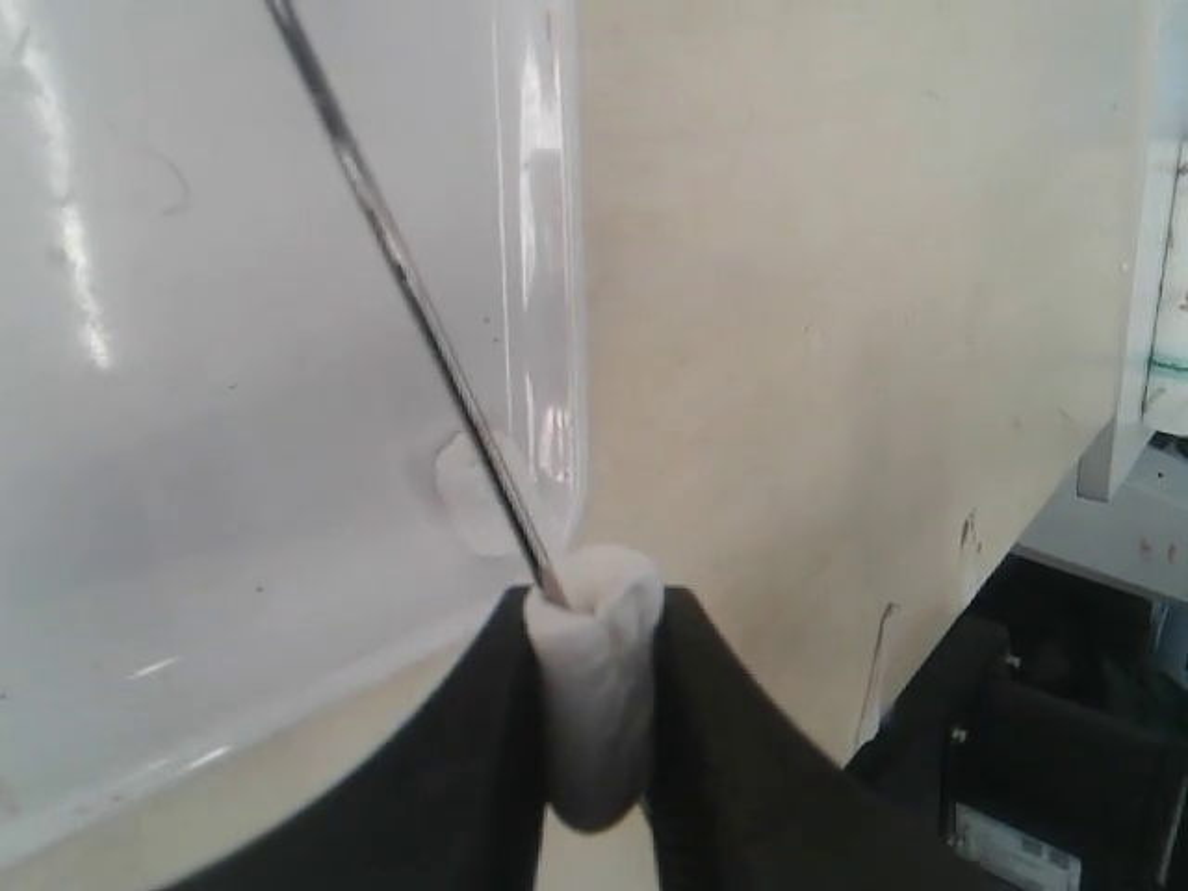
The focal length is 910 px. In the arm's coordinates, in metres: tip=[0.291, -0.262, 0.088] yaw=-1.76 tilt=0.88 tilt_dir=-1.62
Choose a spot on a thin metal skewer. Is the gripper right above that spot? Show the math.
Thin metal skewer: pixel (394, 249)
Going straight down, the gripper lands at: (244, 499)
Offset right in the picture: about 0.038 m
Offset up in the picture: about 0.044 m
Picture right, in the arm's axes = (cos(yaw), sin(yaw)) = (cos(-1.76), sin(-1.76)) = (-0.188, -0.982)
Picture up, in the arm's axes = (-sin(yaw), cos(yaw)) = (0.982, -0.188)
Move = offset right * picture right + offset up * picture up = 0.038 * (-0.188, -0.982) + 0.044 * (0.982, -0.188) = (0.036, -0.046) m
Goal = tip + move = (0.291, -0.262) + (0.036, -0.046) = (0.327, -0.308) m
Length of the move = sqrt(0.036^2 + (-0.046)^2) = 0.058 m
Lined up (within 0.02 m)? 0.058 >= 0.02, so no
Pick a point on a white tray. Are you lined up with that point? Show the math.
White tray: pixel (229, 542)
Going straight down, the gripper lands at: (244, 499)
Offset right in the picture: about -0.004 m
Offset up in the picture: about -0.008 m
Picture right, in the arm's axes = (cos(yaw), sin(yaw)) = (cos(-1.76), sin(-1.76)) = (-0.188, -0.982)
Picture up, in the arm's axes = (-sin(yaw), cos(yaw)) = (0.982, -0.188)
Move = offset right * picture right + offset up * picture up = -0.004 * (-0.188, -0.982) + (-0.008) * (0.982, -0.188) = (-0.007, 0.005) m
Goal = tip + move = (0.291, -0.262) + (-0.007, 0.005) = (0.284, -0.257) m
Length of the move = sqrt((-0.007)^2 + 0.005^2) = 0.009 m
Lined up (within 0.02 m)? 0.009 < 0.02, so yes
